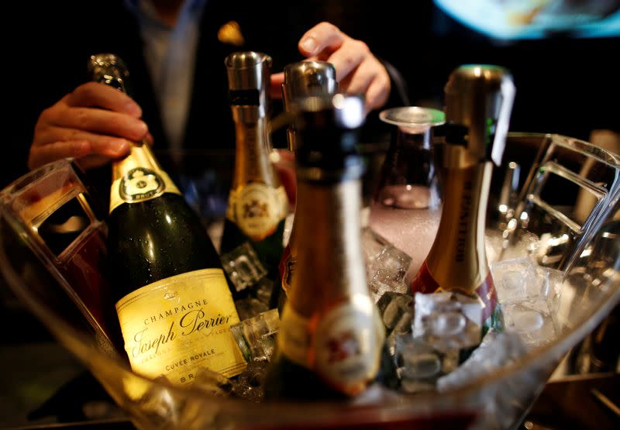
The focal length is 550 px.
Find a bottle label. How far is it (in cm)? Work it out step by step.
Position in the image: (181, 326)
Endpoints: (121, 328), (237, 321)
Size in pixels = √((237 − 121)² + (328 − 321)²) = 116 px
Real size ≈ 8.0 cm
Distance from the camera = focal length × real size ÷ size in pixels = 550 × 8.0 ÷ 116 = 37.9 cm
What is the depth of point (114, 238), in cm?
47.0
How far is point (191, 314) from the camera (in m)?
0.378
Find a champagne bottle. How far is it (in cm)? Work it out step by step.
Position in the image: (163, 268)
Endpoints: (102, 54), (193, 377)
Size in pixels = √((193 − 102)² + (377 − 54)²) = 336 px
Real size ≈ 27.2 cm
Distance from the camera = focal length × real size ÷ size in pixels = 550 × 27.2 ÷ 336 = 44.5 cm
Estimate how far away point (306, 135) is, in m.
0.254
